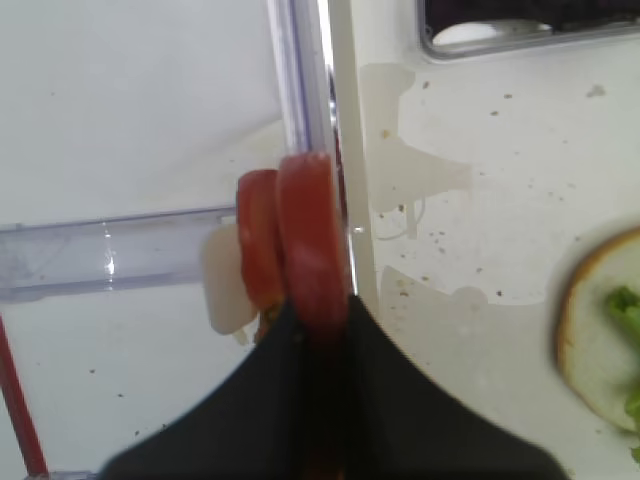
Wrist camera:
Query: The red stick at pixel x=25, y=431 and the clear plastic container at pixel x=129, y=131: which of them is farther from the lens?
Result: red stick
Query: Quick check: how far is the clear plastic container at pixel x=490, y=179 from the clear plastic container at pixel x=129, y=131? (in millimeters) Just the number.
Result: 157
